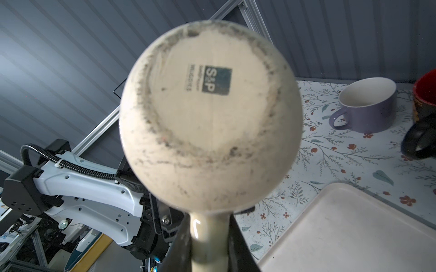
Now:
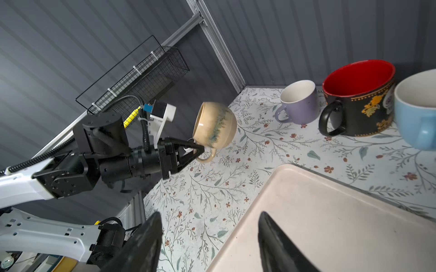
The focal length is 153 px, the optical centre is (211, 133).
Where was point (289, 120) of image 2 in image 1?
[347, 126]
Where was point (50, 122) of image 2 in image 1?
[93, 112]
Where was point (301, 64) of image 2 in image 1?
[370, 54]
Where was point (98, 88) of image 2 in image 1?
hidden
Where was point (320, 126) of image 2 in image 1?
[404, 145]
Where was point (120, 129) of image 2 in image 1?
moved
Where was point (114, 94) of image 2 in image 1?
hidden
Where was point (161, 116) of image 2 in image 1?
moved
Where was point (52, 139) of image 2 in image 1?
[94, 128]
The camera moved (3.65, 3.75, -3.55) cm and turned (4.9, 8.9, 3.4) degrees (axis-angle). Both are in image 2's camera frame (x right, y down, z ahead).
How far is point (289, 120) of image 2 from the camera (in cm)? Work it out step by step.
Same point in image 1: (347, 126)
Lens distortion: small
Corrected for the turn = (347, 126) rotated by (-4.9, -8.9, -3.4) degrees = (309, 133)
Parallax in x = 309 - 289 = 20 px
Pixels from centre = 309 - 211 = 98 px
Depth = (focal length · move right - pixels from centre · move ahead) / parallax = (153 · 3.65 - 98 · (-3.55)) / 20 = (558.45 - (-347.9)) / 20 = 906.35 / 20 = 45.3 cm
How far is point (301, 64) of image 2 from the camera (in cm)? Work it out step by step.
Same point in image 1: (370, 54)
Lens distortion: small, but non-square pixels can throw off triangulation
Depth ≈ 51.1 cm
